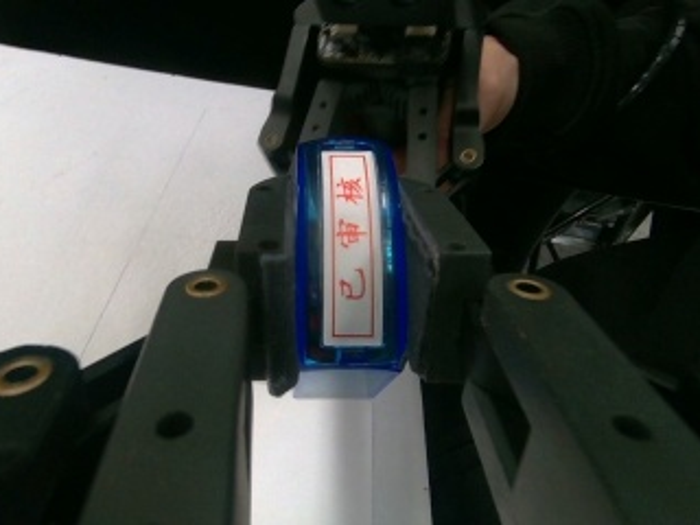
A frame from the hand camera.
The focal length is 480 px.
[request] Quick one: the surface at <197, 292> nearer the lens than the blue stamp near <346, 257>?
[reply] Yes.
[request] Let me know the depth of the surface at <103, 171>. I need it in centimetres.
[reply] 37.1 cm.
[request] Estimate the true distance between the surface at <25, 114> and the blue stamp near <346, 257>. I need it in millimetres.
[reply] 445 mm.
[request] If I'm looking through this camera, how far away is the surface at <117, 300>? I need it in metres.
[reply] 0.289 m.
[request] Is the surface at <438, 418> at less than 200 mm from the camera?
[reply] No.
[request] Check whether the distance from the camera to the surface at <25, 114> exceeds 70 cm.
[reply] No.
